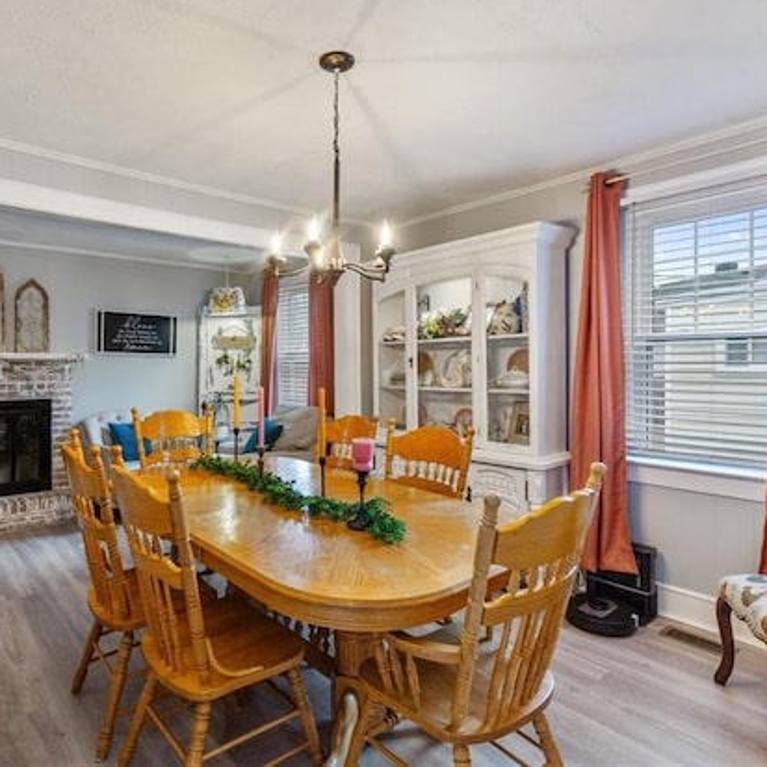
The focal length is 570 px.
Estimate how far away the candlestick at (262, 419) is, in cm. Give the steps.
Endpoints: (262, 386), (260, 453)
Physical size ≈ 27.6 cm
Apparent size = √((262 − 260)² + (453 − 386)²) = 67 px
Distance = focal length × physical size / apparent size = 570 × 27.6 / 67 = 234.8 cm
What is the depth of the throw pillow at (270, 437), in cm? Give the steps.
Endpoints: (269, 418), (249, 453)
Physical size ≈ 33.6 cm
Apparent size = √((269 − 249)² + (453 − 418)²) = 40 px
Distance = focal length × physical size / apparent size = 570 × 33.6 / 40 = 478.8 cm
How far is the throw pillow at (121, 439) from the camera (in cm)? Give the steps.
Endpoints: (120, 421), (127, 462)
Physical size ≈ 34.6 cm
Apparent size = √((127 − 120)² + (462 − 421)²) = 42 px
Distance = focal length × physical size / apparent size = 570 × 34.6 / 42 = 469.6 cm
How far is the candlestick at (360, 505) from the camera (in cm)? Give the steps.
Endpoints: (365, 470), (356, 531)
Physical size ≈ 19.7 cm
Apparent size = √((365 − 356)² + (531 − 470)²) = 62 px
Distance = focal length × physical size / apparent size = 570 × 19.7 / 62 = 181.1 cm
